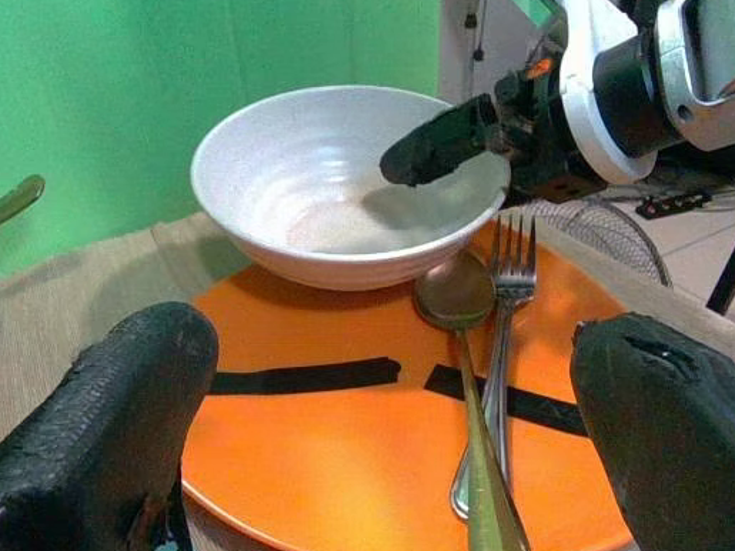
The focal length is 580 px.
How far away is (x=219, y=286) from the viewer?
324 millimetres

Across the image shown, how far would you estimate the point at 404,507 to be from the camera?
8.38 inches

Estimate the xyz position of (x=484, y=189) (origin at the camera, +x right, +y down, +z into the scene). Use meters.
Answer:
(0.059, -0.043, 0.299)

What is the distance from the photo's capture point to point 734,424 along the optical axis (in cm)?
6.8

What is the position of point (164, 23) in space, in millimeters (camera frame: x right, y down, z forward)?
(-119, -148, 340)

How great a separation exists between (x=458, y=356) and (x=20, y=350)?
0.766ft

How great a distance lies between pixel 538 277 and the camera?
31.2cm

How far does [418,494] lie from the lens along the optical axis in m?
0.22

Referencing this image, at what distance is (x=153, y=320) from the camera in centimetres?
8.5

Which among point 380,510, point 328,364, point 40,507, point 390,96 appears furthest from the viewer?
point 390,96

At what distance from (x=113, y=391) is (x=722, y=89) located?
0.691 ft

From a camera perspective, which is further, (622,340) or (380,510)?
(380,510)

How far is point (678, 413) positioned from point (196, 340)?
68 mm

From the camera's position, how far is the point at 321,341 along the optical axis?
287 mm

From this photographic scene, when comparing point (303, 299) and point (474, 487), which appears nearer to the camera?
point (474, 487)

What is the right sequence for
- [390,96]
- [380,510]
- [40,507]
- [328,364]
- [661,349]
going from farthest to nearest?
[390,96] > [328,364] > [380,510] > [661,349] > [40,507]

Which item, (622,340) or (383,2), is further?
(383,2)

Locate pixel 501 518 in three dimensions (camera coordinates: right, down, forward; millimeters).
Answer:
(47, 85, 201)

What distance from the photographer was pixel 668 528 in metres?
0.08

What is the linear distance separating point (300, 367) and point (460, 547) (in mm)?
110

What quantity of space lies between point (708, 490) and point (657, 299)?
26.5 centimetres

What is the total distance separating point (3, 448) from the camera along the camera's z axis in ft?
0.20
